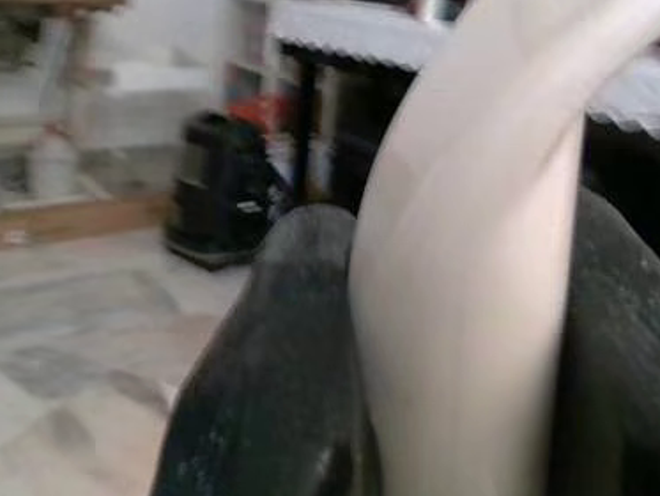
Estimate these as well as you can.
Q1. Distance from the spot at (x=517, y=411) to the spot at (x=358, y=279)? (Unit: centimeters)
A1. The vector from the spot at (x=358, y=279) to the spot at (x=517, y=411) has a length of 2.0 cm.

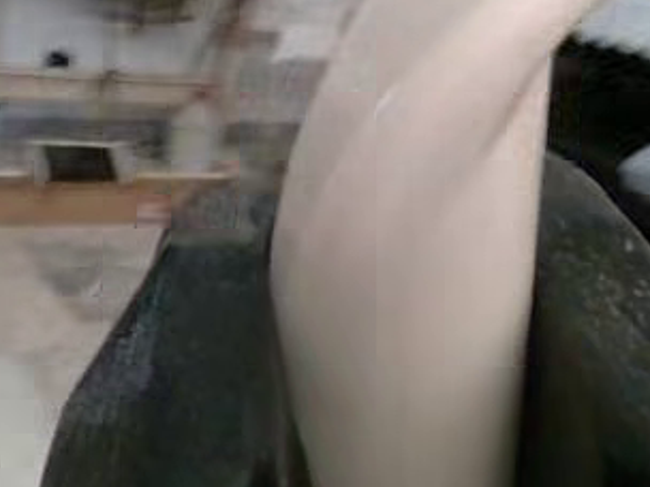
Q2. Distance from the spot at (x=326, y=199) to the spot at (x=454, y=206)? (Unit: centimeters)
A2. The vector from the spot at (x=454, y=206) to the spot at (x=326, y=199) has a length of 0.9 cm.

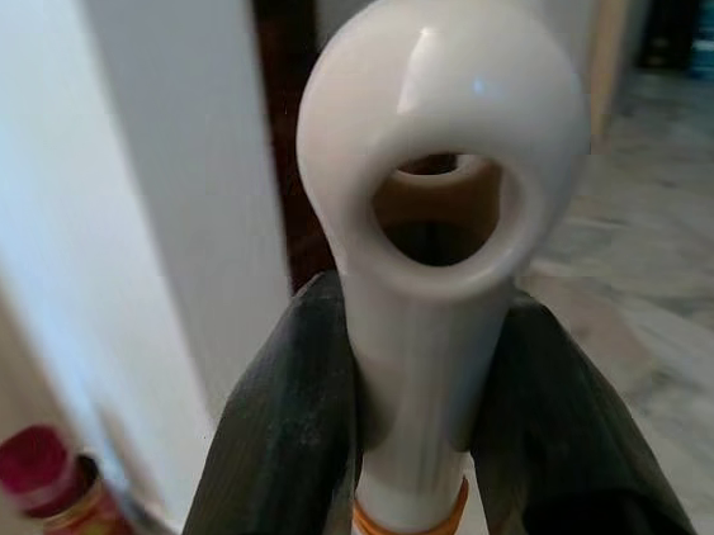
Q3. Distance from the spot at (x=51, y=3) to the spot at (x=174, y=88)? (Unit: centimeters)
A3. The vector from the spot at (x=174, y=88) to the spot at (x=51, y=3) has a length of 9.9 cm.

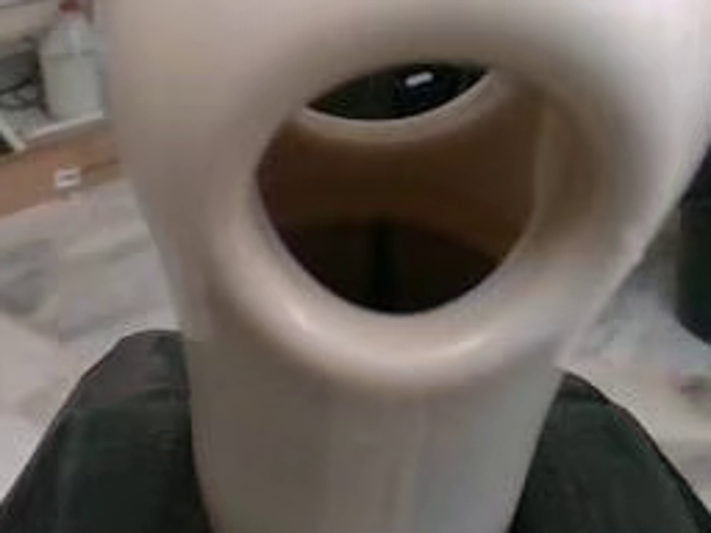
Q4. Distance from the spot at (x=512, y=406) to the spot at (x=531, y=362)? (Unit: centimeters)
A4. The vector from the spot at (x=531, y=362) to the spot at (x=512, y=406) has a length of 0.3 cm.

